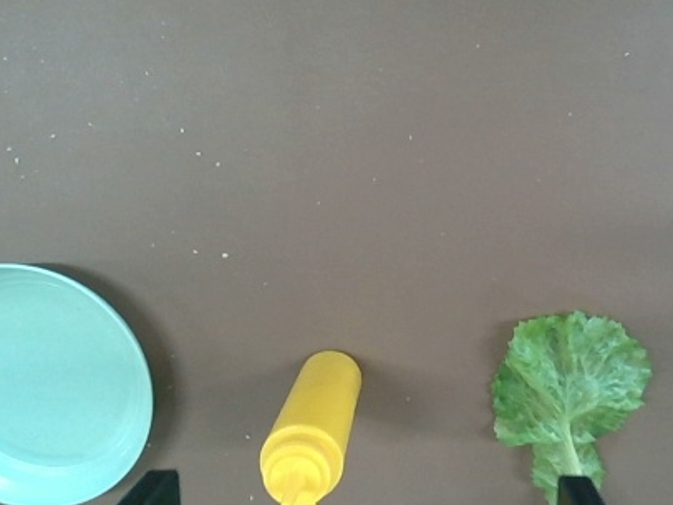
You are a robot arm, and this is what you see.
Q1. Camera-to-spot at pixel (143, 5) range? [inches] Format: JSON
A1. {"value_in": 18.5}

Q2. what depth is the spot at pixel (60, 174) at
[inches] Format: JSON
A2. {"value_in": 19.9}

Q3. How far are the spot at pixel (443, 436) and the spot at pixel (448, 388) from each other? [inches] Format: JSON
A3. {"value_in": 1.6}

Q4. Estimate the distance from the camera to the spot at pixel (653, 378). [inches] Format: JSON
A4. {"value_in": 18.2}

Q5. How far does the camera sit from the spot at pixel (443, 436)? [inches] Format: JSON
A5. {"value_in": 19.6}

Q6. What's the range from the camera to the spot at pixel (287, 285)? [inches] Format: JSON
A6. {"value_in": 19.4}

